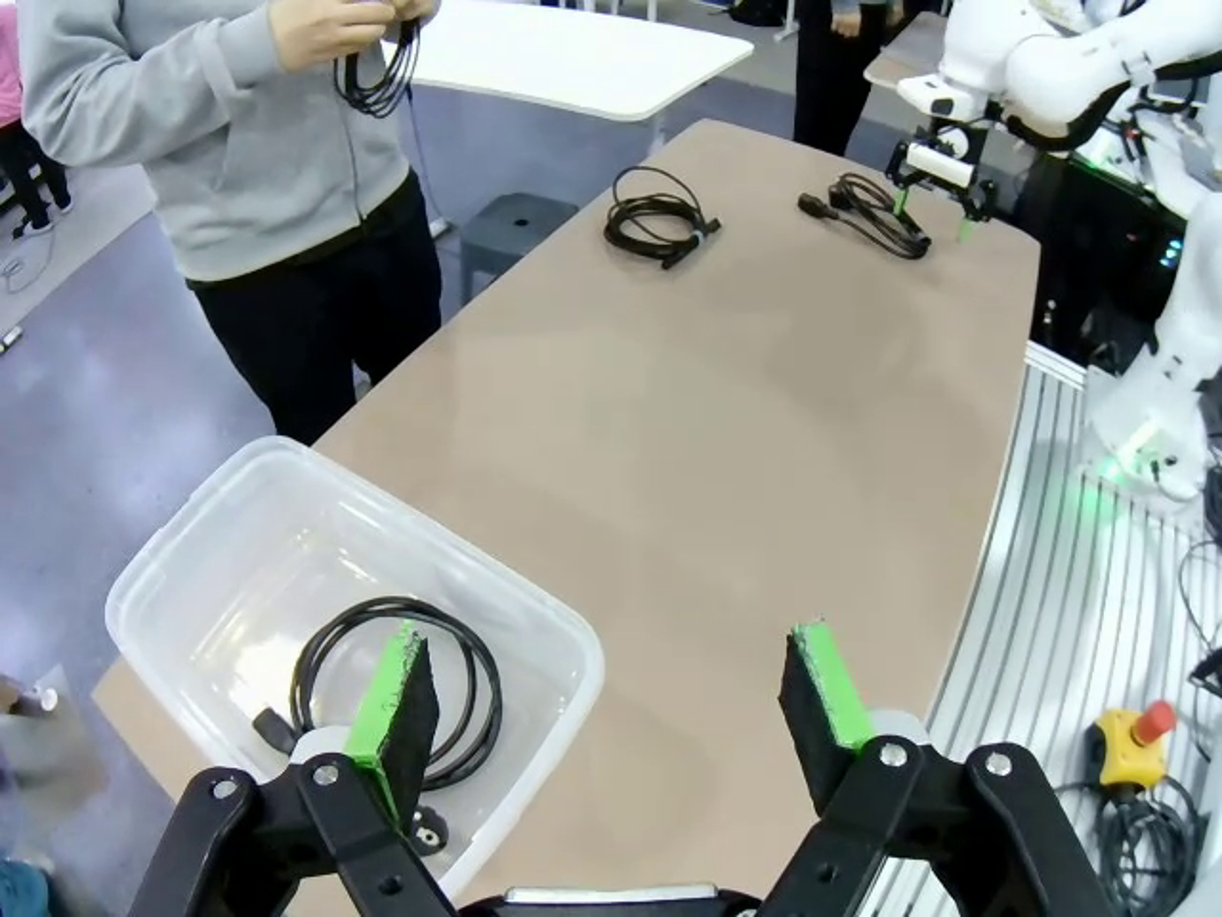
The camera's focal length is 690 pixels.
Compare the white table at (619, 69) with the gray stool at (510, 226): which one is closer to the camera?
When the white table at (619, 69) and the gray stool at (510, 226) are compared by distance to the camera, the closer is the white table.
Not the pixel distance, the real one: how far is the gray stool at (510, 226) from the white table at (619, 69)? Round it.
Measured in 3D, the distance from the gray stool at (510, 226) to the white table at (619, 69) is 53 cm.
